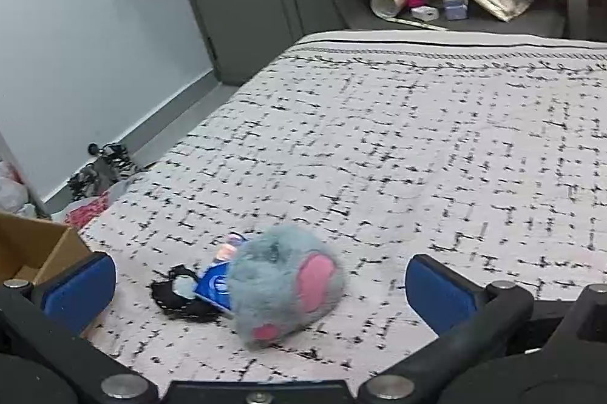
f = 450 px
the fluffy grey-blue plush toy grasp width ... 9.4 cm
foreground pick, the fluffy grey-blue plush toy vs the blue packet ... the fluffy grey-blue plush toy
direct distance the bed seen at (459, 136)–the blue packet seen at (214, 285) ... 31.4 cm
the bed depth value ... 48.3 cm
